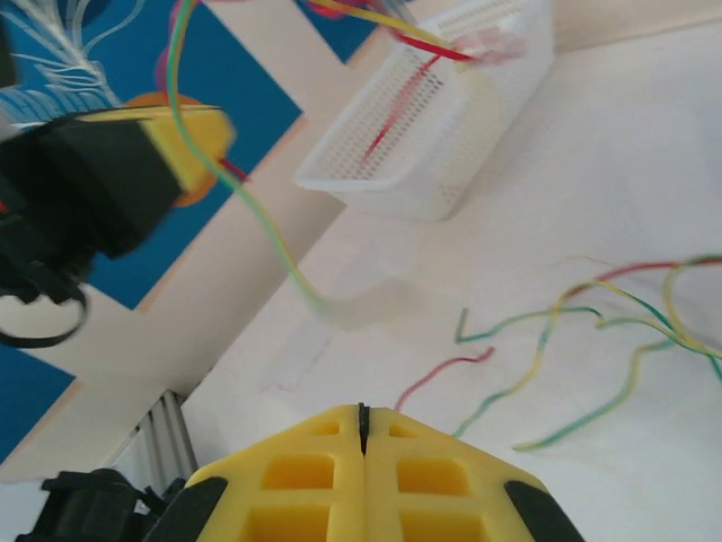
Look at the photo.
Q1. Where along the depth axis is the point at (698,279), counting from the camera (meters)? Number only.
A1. 0.296

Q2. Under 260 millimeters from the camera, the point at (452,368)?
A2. nope

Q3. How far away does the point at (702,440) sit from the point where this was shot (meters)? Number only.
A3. 0.244

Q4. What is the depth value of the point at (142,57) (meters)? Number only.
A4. 0.595

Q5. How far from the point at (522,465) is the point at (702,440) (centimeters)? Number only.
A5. 10.3

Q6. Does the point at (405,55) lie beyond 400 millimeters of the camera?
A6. yep

